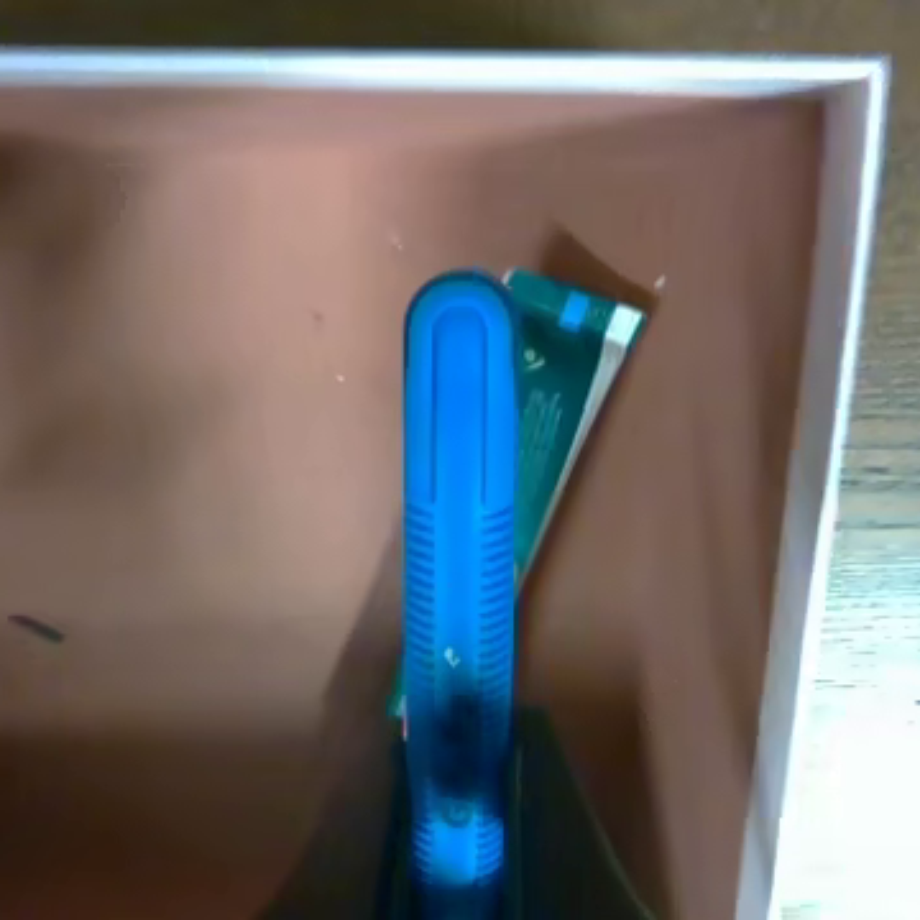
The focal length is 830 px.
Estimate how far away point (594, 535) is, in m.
0.210
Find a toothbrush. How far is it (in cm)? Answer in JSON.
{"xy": [458, 341], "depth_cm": 7.6}
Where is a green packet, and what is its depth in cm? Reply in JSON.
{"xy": [576, 328], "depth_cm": 19.3}
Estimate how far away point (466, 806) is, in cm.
8.1
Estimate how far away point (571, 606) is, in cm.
21.5
